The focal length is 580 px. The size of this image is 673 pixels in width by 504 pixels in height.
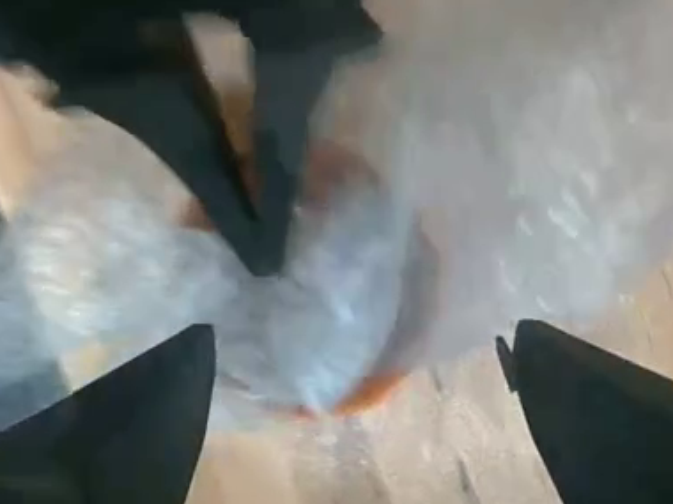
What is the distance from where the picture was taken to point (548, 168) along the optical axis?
0.264m

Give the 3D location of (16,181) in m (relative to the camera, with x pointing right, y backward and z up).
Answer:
(-0.159, -0.277, 0.035)

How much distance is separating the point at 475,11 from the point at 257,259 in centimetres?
15.8

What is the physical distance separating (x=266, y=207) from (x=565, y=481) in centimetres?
10.5

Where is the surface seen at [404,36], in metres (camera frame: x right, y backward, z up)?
(0.030, -0.259, 0.097)

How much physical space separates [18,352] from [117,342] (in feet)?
0.168

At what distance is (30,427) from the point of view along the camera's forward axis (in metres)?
0.064

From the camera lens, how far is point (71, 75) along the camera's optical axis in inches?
5.09

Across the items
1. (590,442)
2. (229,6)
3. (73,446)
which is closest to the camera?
(73,446)

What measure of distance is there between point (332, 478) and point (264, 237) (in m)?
0.166

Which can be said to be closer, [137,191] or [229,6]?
[229,6]

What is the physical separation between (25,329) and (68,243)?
50 mm

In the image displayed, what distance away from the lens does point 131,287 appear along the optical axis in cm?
26.0

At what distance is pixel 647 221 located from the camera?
26.5 cm

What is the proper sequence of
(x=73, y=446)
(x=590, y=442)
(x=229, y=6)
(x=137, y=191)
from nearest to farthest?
(x=73, y=446) → (x=590, y=442) → (x=229, y=6) → (x=137, y=191)

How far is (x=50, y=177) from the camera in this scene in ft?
0.887

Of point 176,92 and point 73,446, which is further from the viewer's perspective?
point 176,92

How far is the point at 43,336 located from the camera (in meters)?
0.272

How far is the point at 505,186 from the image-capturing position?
26.6 cm

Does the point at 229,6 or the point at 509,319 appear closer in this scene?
the point at 229,6

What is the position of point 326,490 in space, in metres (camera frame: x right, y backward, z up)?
(-0.005, -0.290, -0.120)

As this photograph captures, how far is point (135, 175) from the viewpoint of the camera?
261mm

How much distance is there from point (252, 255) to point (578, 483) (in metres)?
0.116
